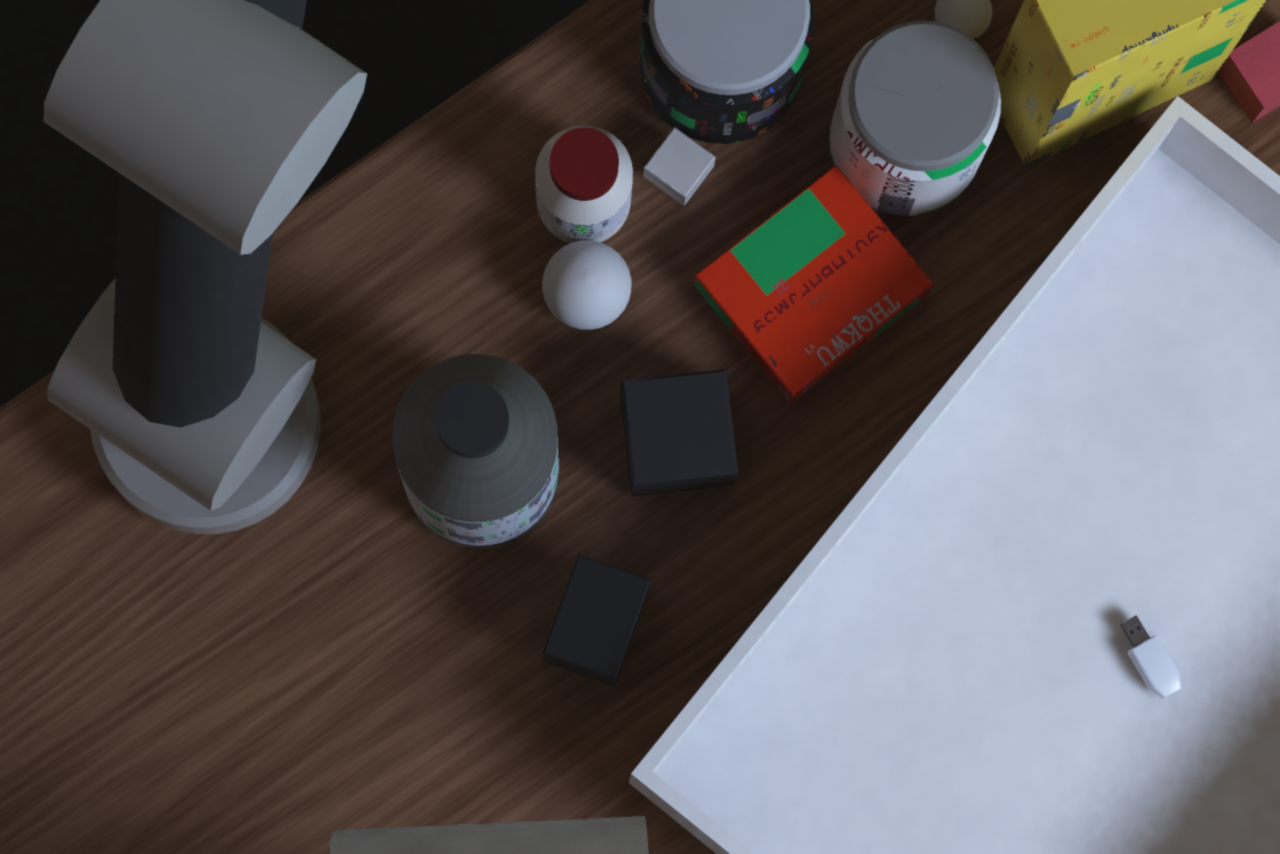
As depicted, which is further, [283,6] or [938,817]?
[938,817]

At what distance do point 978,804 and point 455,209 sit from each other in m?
0.35

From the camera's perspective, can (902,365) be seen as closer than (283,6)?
No

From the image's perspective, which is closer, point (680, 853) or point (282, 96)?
point (282, 96)

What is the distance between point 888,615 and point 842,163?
0.664 feet

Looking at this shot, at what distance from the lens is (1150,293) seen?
1967mm

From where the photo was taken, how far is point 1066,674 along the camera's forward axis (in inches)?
76.50

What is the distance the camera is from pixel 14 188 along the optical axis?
8.635 ft

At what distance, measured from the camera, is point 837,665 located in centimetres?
194.2

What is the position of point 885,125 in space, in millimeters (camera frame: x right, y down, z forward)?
(105, -129, 1866)

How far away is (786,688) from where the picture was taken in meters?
1.94

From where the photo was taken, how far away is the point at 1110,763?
193.8cm

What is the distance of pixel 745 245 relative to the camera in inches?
76.49

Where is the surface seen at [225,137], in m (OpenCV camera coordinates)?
(-0.140, -0.098, 1.471)

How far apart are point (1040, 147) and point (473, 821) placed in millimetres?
391

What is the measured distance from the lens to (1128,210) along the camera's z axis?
1.97 metres

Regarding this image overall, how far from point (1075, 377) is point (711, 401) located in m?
0.17
